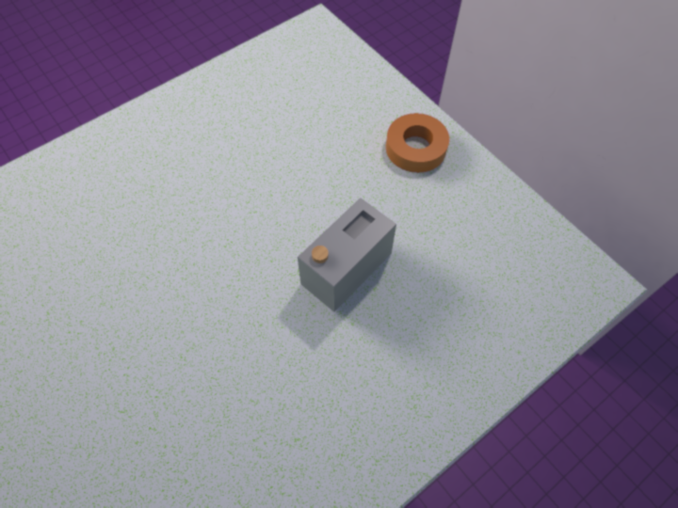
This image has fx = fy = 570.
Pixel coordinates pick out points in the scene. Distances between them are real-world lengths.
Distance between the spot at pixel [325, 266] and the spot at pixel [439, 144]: 204 mm
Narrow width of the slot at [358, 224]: 15 mm
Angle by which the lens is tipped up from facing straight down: 29°
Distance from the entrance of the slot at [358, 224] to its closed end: 6 mm
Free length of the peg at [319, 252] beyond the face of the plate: 6 mm
